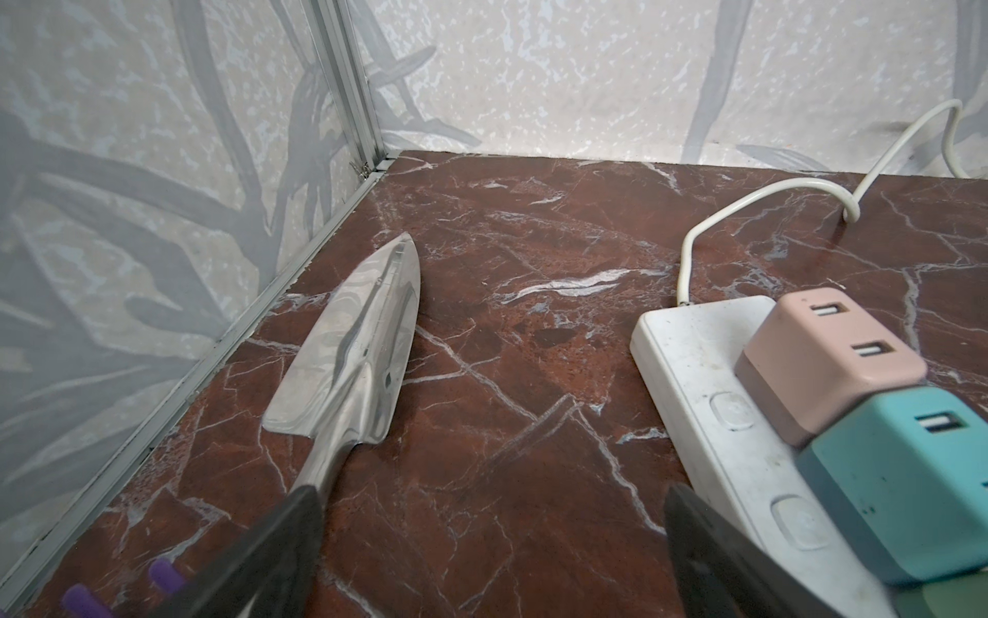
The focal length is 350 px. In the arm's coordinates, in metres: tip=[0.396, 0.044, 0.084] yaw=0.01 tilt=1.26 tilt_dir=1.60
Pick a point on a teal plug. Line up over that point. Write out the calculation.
Teal plug: pixel (903, 470)
Going straight down, the gripper lands at: (503, 567)
Offset right in the image ≈ 0.117 m
Offset up in the image ≈ 0.007 m
Image right, in the arm's axes = (cos(yaw), sin(yaw)) = (cos(0.01), sin(0.01)) = (1.000, 0.010)
Image up, in the arm's axes = (-sin(yaw), cos(yaw)) = (-0.010, 1.000)
Move = offset right × image right + offset up × image up = 0.117 × (1.000, 0.010) + 0.007 × (-0.010, 1.000) = (0.117, 0.008) m
Target = tip + move = (0.396, 0.044) + (0.117, 0.008) = (0.513, 0.052) m
Distance to move = √(0.117² + 0.008²) = 0.117 m
Lined up before the move (within 0.02 m)? 0.117 ≥ 0.02, so no
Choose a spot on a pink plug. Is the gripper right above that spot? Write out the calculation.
Pink plug: pixel (824, 353)
Going straight down, the gripper lands at: (503, 567)
Offset right in the image ≈ 0.114 m
Offset up in the image ≈ 0.041 m
Image right, in the arm's axes = (cos(yaw), sin(yaw)) = (cos(0.01), sin(0.01)) = (1.000, 0.010)
Image up, in the arm's axes = (-sin(yaw), cos(yaw)) = (-0.010, 1.000)
Move = offset right × image right + offset up × image up = 0.114 × (1.000, 0.010) + 0.041 × (-0.010, 1.000) = (0.114, 0.042) m
Target = tip + move = (0.396, 0.044) + (0.114, 0.042) = (0.510, 0.086) m
Distance to move = √(0.114² + 0.042²) = 0.121 m
Lined up (within 0.02 m)? 0.121 ≥ 0.02, so no
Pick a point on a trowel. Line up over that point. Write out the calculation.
Trowel: pixel (363, 343)
Going straight down, the gripper lands at: (503, 567)
Offset right in the image ≈ -0.079 m
Offset up in the image ≈ 0.099 m
Image right, in the arm's axes = (cos(yaw), sin(yaw)) = (cos(0.01), sin(0.01)) = (1.000, 0.010)
Image up, in the arm's axes = (-sin(yaw), cos(yaw)) = (-0.010, 1.000)
Move = offset right × image right + offset up × image up = -0.079 × (1.000, 0.010) + 0.099 × (-0.010, 1.000) = (-0.080, 0.098) m
Target = tip + move = (0.396, 0.044) + (-0.080, 0.098) = (0.316, 0.142) m
Distance to move = √((-0.080)² + 0.098²) = 0.127 m
Lined up before the move (within 0.02 m)? 0.127 ≥ 0.02, so no
